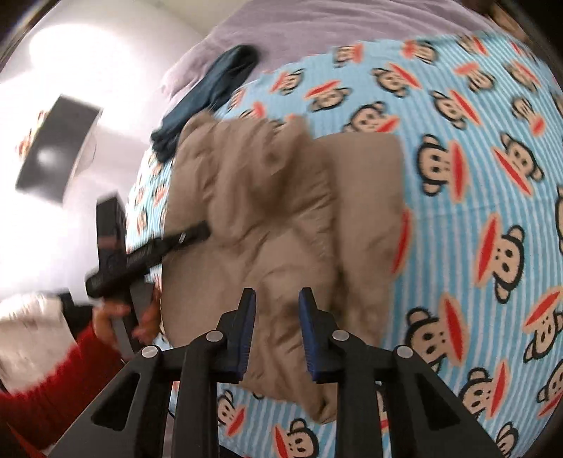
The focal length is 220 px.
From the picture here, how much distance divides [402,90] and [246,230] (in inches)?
11.83

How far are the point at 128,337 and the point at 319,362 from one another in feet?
0.729

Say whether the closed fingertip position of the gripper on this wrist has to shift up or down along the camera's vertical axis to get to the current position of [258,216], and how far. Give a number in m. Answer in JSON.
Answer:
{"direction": "up", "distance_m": 0.056}

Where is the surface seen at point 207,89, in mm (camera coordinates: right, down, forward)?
(-202, -444, 502)

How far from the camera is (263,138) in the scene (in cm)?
16.1

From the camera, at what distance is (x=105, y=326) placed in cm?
17.4

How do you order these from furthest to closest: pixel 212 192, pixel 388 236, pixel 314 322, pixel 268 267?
pixel 212 192, pixel 268 267, pixel 388 236, pixel 314 322

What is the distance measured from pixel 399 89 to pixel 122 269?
16.48 inches

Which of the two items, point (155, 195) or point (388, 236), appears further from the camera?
point (155, 195)

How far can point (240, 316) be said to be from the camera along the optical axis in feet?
0.299

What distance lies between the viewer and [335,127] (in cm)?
27.3

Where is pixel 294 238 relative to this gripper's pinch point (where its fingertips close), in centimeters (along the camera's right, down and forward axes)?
(1.3, -3.8, 3.6)

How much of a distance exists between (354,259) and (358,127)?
0.665 feet

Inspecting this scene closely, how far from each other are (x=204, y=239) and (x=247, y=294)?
117 millimetres

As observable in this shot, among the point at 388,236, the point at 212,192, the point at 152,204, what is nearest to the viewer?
the point at 388,236

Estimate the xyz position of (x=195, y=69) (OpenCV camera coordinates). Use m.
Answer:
(-0.336, -0.707, 0.640)

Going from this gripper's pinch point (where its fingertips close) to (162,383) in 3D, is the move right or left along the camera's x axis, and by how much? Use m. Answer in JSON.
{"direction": "left", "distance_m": 0.042}

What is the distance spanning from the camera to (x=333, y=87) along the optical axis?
291 millimetres

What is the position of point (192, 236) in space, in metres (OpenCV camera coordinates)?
(-0.084, -0.004, 0.205)

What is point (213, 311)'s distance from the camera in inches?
7.50

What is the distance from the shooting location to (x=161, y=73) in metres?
1.338

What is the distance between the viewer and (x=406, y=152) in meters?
0.204

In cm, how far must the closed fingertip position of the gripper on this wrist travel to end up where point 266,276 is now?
3.8

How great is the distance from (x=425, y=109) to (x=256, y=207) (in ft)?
0.861

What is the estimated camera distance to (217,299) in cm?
19.1

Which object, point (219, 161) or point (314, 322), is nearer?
point (314, 322)

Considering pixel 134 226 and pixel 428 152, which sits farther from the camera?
pixel 134 226
